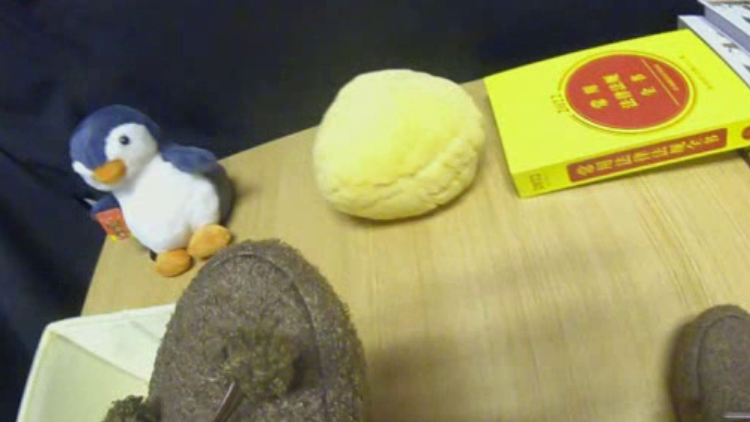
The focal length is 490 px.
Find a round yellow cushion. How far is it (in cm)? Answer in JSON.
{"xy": [398, 143], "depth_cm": 39.1}
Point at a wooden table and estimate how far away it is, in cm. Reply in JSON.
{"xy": [550, 319], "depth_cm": 36.3}
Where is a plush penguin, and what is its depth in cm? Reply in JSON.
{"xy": [151, 188], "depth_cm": 48.6}
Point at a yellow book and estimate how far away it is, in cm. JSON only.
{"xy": [622, 111], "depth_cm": 37.8}
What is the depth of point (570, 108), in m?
0.412
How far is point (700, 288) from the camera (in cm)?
31.8
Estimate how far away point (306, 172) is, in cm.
56.7
